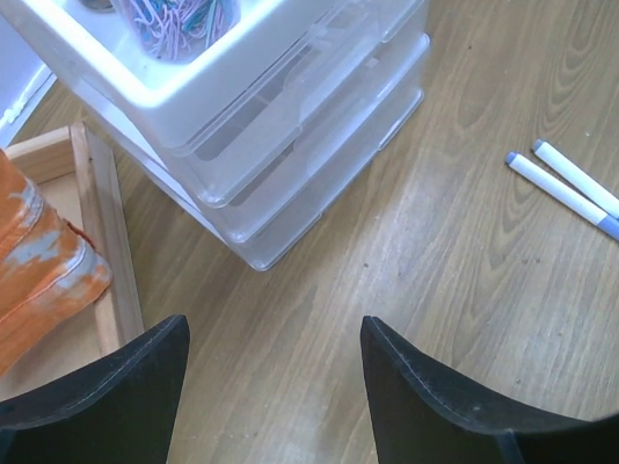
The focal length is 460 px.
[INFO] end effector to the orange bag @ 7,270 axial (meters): 0.109
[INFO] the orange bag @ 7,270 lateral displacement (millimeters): left: 182
